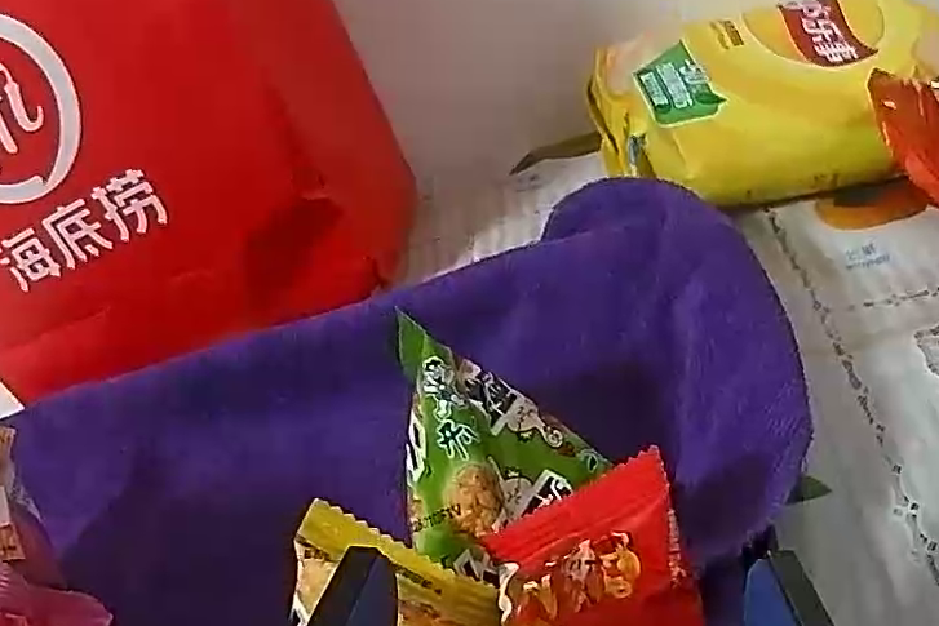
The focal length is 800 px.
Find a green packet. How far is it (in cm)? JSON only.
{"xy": [487, 454], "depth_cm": 18.0}
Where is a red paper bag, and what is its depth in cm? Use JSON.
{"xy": [63, 47], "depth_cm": 22.7}
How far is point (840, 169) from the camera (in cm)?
28.4
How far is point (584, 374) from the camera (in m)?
0.239
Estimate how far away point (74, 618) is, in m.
0.169
